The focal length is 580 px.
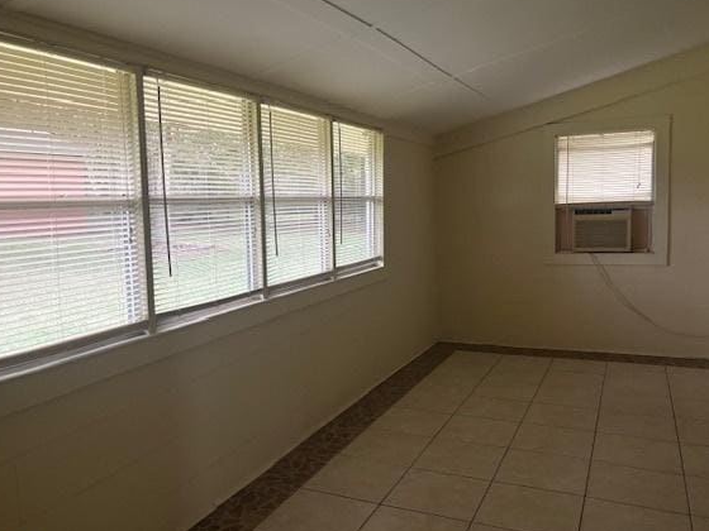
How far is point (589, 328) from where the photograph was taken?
531 cm

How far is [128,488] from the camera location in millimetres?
2248

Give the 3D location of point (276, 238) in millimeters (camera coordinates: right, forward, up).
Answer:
(-426, 3186, 149)

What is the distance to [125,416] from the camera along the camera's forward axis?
223 centimetres

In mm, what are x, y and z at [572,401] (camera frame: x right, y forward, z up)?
(1518, 4071, -946)

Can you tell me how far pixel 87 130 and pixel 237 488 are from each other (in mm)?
1816

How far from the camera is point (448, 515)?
2650 mm

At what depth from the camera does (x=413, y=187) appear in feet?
16.7

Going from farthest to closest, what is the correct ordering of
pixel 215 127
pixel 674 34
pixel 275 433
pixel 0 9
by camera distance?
1. pixel 674 34
2. pixel 275 433
3. pixel 215 127
4. pixel 0 9

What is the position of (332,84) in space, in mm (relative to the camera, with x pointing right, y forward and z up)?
(-125, 3296, 1026)

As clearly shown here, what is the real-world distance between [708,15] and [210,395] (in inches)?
153

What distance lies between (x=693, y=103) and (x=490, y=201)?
181cm

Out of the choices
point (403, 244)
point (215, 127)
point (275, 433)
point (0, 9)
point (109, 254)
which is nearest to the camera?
point (0, 9)

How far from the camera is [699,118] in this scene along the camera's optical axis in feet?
15.8

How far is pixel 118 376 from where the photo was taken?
218 cm

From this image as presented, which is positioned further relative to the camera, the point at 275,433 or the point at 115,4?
the point at 275,433

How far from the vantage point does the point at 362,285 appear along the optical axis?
4.16 meters

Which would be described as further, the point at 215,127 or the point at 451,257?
the point at 451,257

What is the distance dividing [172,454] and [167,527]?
30 cm

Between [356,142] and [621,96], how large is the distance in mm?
2480

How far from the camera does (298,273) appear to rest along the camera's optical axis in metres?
3.44

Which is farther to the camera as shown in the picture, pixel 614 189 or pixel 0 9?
pixel 614 189

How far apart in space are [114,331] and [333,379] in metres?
1.88
